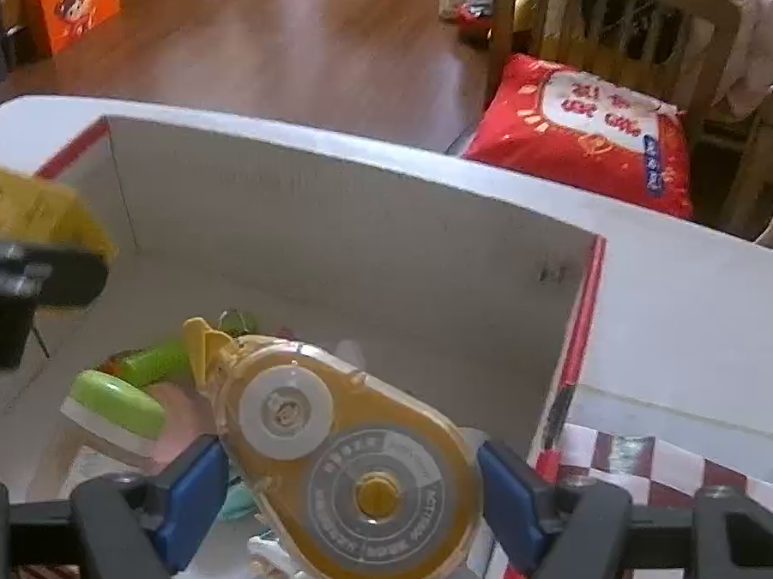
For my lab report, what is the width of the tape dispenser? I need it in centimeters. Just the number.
4.0
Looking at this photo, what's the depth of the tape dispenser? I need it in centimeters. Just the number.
13.1
